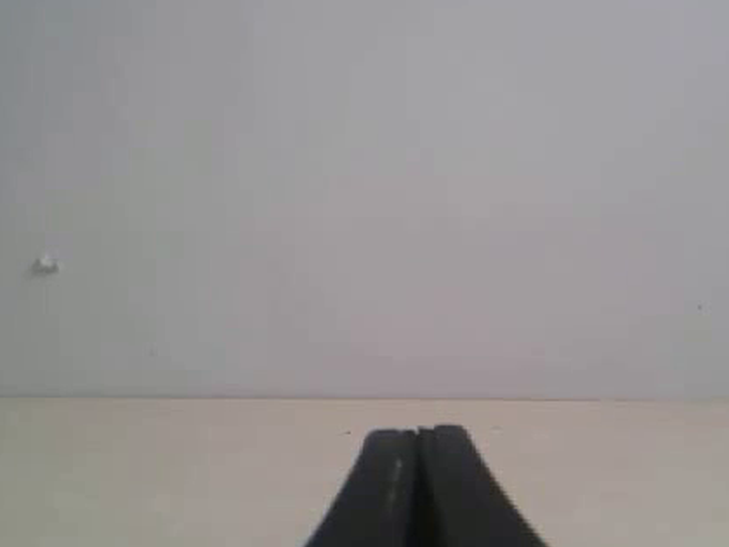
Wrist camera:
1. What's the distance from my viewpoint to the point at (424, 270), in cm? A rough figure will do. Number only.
69
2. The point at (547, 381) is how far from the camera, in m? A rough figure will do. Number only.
0.70
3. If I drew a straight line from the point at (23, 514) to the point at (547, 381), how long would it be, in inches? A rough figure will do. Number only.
16
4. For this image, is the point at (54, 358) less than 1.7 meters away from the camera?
yep
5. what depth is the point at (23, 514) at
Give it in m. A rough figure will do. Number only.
0.61
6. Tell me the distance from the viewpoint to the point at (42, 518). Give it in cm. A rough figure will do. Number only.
60
